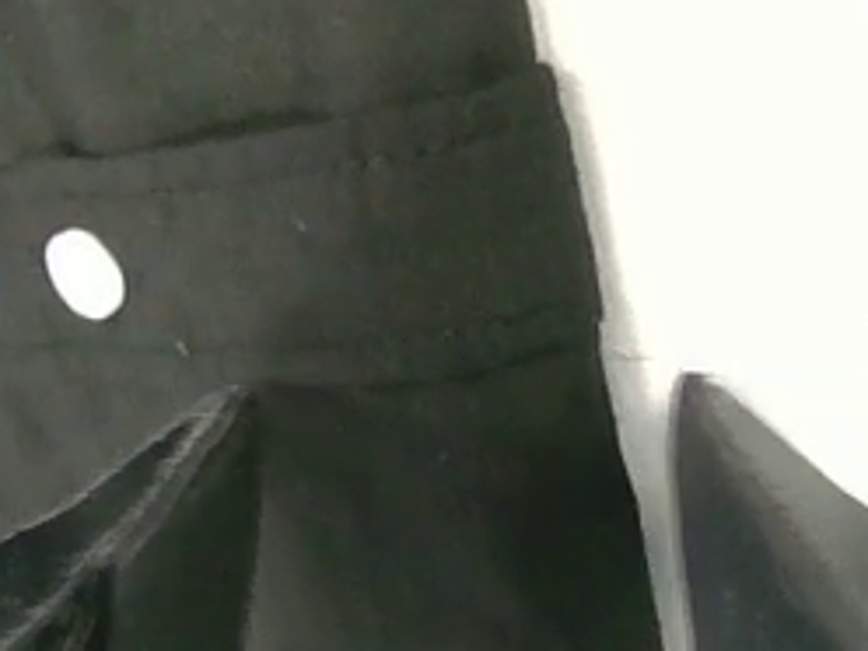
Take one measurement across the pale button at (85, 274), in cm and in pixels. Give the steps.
Physical size: about 1.4 cm
Endpoints: (63, 229), (107, 317)
Size in pixels = sqrt((107 - 63)^2 + (317 - 229)^2) = 98 px
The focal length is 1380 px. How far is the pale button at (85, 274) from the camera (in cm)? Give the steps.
Depth = focal length * physical size / size in pixels = 1380 * 1.4 / 98 = 19.7 cm
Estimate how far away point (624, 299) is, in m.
0.16
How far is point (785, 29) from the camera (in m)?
0.14
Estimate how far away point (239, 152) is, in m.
0.18
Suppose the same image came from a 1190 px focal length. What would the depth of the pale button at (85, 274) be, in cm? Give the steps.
Depth = focal length * physical size / size in pixels = 1190 * 1.4 / 98 = 17.0 cm
